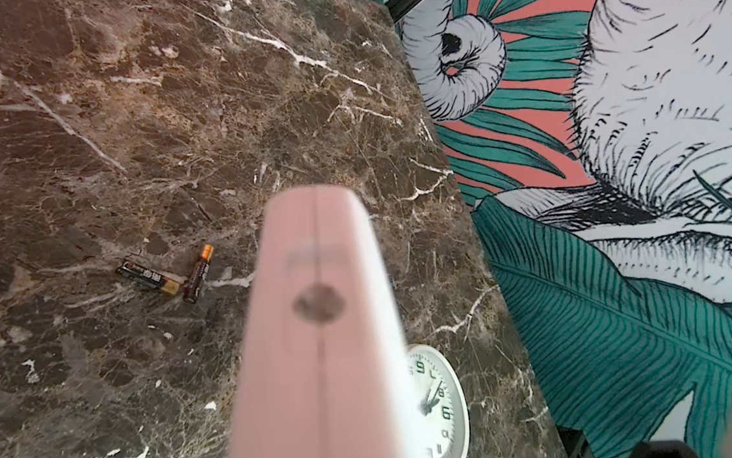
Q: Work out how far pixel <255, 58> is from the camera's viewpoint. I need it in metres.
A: 0.451
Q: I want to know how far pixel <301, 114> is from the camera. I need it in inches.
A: 18.8
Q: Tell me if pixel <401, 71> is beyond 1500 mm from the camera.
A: No
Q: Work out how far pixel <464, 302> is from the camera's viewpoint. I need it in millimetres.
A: 598
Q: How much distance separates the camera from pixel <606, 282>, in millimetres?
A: 671
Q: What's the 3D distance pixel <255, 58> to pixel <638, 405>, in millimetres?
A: 672
